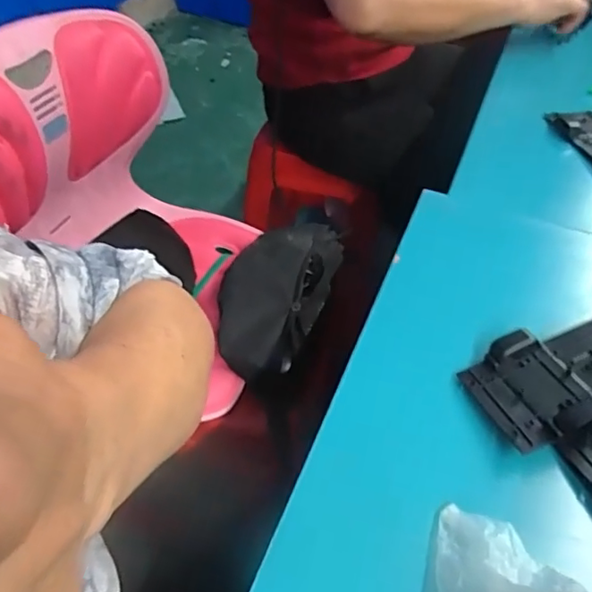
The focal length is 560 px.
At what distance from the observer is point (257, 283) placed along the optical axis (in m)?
0.72

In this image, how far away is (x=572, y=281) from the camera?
1.510 feet

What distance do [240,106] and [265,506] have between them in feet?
5.45

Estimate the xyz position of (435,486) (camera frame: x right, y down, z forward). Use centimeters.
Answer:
(8.9, 12.2, 36.0)

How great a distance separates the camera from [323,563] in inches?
13.31

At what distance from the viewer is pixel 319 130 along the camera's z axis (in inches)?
43.19

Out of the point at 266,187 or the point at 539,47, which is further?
the point at 266,187

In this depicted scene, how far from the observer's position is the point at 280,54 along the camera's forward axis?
3.187ft

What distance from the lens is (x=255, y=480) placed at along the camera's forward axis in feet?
2.18

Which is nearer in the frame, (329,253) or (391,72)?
(329,253)

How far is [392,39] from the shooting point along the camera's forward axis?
715mm

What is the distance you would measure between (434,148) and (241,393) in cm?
61.9

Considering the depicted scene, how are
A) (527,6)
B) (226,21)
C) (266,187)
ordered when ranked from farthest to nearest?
(226,21), (266,187), (527,6)

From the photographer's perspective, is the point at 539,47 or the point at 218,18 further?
the point at 218,18

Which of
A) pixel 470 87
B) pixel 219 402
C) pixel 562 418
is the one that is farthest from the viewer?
pixel 470 87

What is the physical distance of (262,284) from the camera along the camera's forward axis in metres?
0.72

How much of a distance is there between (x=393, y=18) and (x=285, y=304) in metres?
0.38

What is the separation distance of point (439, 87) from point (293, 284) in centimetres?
47.1

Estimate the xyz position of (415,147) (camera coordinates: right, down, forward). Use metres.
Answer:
(0.221, -0.276, 1.043)

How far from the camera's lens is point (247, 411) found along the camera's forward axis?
25.96 inches

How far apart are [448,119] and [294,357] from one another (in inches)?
22.33

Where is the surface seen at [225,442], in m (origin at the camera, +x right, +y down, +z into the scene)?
(-0.085, 0.176, 0.678)

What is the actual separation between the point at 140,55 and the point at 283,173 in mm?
454
